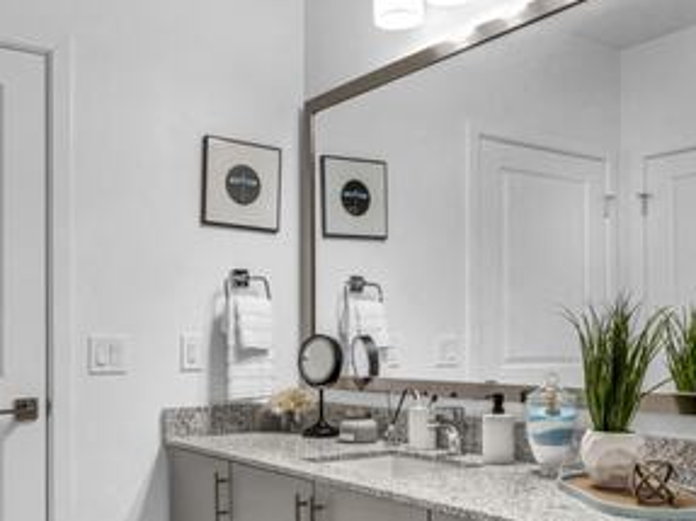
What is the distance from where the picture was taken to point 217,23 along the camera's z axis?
2901 millimetres

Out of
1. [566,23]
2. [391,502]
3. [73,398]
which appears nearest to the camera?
[391,502]

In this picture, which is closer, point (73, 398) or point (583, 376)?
point (583, 376)

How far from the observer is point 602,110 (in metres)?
2.00

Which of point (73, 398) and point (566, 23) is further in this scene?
point (73, 398)

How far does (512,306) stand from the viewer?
2192 mm

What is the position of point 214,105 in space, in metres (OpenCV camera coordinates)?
(-0.44, -0.50, 2.86)

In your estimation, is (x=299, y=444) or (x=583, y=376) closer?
(x=583, y=376)

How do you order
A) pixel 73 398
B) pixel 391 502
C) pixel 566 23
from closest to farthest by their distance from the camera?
pixel 391 502 → pixel 566 23 → pixel 73 398

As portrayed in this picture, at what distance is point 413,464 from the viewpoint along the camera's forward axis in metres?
2.19

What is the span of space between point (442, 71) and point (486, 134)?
10.6 inches

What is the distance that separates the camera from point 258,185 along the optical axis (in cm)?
291

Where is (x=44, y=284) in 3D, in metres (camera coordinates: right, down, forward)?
(-0.89, 0.08, 2.48)

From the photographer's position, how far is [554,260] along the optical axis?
2081 millimetres

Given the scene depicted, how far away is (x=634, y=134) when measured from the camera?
1.92 meters

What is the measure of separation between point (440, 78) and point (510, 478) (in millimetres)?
1185

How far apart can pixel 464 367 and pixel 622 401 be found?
2.13ft

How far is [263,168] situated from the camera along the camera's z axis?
293 centimetres

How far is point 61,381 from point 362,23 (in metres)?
1.48

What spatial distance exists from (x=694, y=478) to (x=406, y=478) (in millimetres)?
611

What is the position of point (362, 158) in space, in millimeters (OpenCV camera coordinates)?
(46, -321, 2773)

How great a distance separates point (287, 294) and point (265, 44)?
0.86m

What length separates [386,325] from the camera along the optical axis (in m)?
2.64
